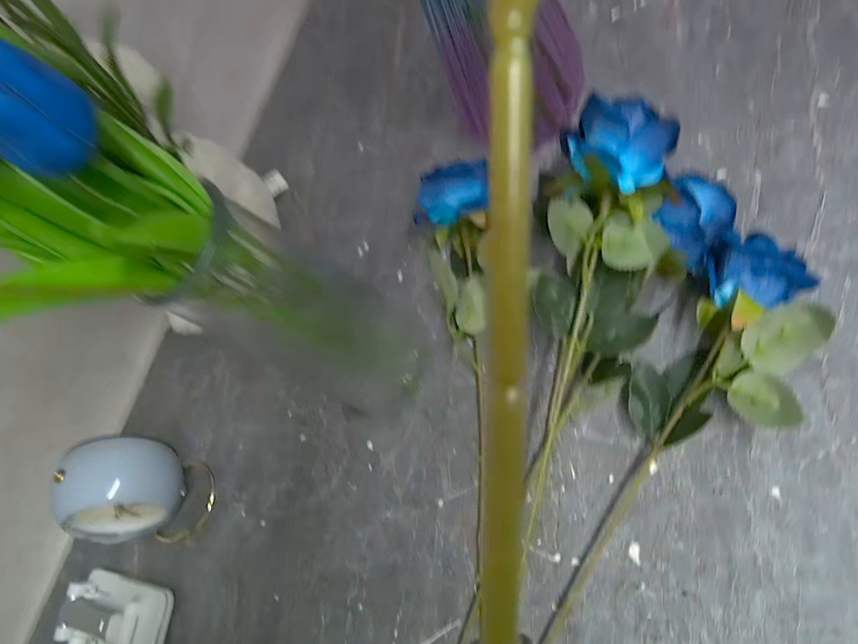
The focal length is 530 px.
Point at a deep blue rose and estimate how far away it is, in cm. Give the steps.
Pixel: (624, 132)
Edge pixels: (580, 123), (665, 160)
Size in pixels = √((665 − 580)² + (160 − 123)²) = 93 px
True size ≈ 5.3 cm
Distance = focal length × true size / size in pixels = 530 × 5.3 / 93 = 30.2 cm
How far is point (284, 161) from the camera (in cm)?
56.4
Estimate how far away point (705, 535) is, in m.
0.326
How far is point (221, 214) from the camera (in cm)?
27.0
